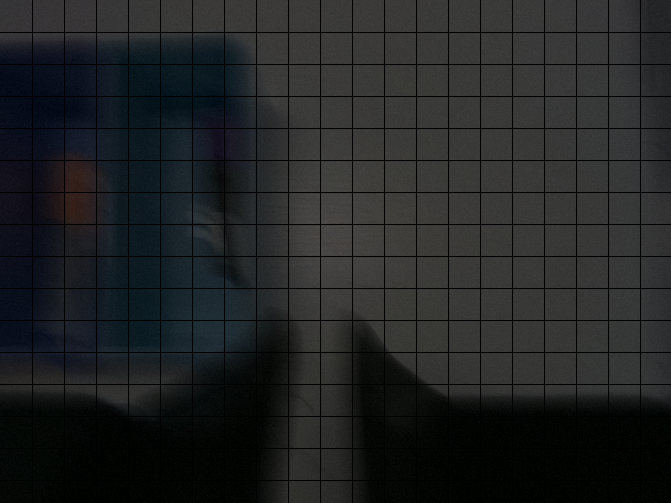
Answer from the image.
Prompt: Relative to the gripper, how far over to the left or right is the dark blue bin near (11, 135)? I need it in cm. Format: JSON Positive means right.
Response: {"right_cm": -18.8}

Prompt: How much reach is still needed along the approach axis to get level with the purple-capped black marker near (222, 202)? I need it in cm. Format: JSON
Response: {"value_cm": 12.7}

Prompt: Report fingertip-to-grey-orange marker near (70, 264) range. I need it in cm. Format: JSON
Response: {"value_cm": 20.8}

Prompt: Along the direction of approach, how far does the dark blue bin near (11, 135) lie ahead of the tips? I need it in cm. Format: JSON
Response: {"value_cm": 14.5}

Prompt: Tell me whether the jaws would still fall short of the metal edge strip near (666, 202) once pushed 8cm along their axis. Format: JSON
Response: {"value": true}

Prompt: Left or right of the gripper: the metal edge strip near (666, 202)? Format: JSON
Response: {"value": "right"}

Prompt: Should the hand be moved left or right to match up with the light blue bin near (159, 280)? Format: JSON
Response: {"value": "left"}

